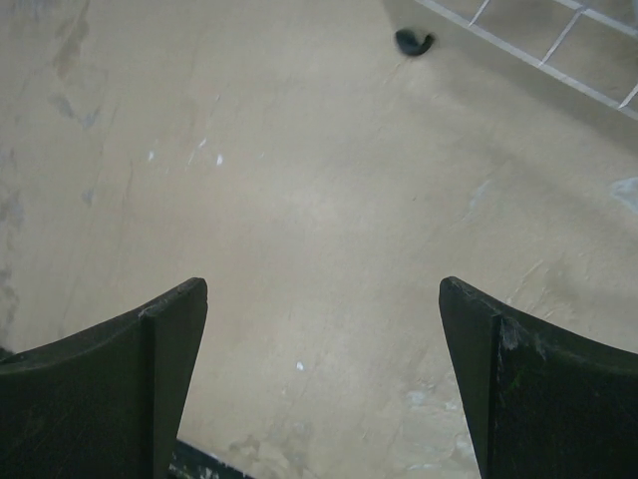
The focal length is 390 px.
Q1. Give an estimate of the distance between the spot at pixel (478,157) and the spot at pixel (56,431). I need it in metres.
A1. ~0.226 m

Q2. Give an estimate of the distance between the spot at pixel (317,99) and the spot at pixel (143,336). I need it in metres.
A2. ~0.212 m

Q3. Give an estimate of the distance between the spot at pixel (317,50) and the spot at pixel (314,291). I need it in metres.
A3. ~0.165 m

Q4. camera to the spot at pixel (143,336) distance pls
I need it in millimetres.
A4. ~97 mm

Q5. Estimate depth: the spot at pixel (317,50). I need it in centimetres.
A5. ~26.6 cm

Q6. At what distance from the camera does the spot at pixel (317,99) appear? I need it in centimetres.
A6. ~26.6 cm

